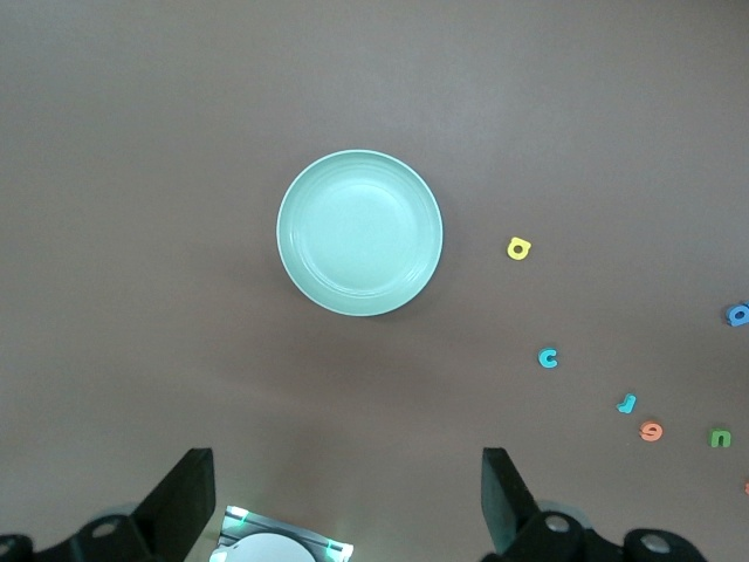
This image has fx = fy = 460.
From the camera, how far is the empty green plate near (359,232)?
0.555 m
